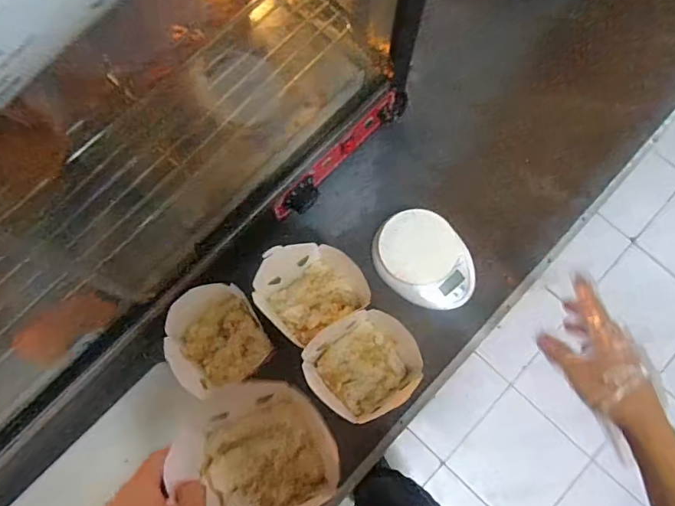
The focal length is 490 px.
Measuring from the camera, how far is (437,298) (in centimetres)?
68.1

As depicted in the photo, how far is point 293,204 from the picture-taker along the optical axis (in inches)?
26.06

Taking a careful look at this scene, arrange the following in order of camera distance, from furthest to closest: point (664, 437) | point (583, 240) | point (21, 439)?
point (583, 240)
point (21, 439)
point (664, 437)

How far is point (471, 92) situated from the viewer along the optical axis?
2.591 feet

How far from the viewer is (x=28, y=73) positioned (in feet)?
0.572

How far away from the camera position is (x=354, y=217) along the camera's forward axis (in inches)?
29.65

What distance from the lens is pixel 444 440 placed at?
1.378 metres

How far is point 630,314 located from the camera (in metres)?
1.693

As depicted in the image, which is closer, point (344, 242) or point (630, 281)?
point (344, 242)

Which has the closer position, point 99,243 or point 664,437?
point 664,437

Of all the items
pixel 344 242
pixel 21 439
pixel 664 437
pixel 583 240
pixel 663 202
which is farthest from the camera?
pixel 583 240

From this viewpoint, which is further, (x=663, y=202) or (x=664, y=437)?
(x=663, y=202)

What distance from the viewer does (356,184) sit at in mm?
744

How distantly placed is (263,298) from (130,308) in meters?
0.158

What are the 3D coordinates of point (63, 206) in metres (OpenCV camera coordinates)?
(-0.301, -0.051, 0.549)

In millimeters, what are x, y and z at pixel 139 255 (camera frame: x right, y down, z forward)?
(-236, 3, 592)

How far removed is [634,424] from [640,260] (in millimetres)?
1282

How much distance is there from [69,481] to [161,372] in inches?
7.74

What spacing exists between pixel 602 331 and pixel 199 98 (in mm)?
521

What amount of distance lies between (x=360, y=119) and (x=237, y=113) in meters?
0.164

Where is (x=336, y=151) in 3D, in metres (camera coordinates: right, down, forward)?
(-0.001, -0.137, 0.675)

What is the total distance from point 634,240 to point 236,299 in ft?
4.485

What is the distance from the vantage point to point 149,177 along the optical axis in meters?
0.584
